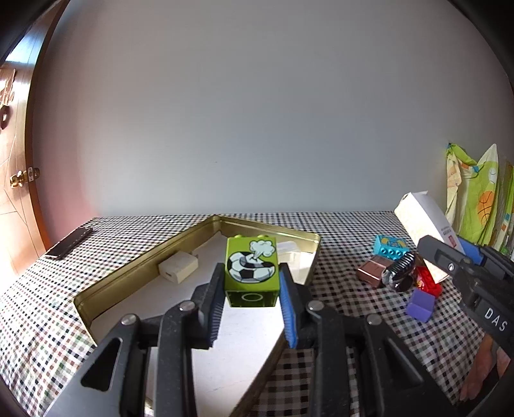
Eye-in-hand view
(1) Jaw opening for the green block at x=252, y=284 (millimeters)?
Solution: 31 millimeters
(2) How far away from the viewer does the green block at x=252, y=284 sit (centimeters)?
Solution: 10.8 centimeters
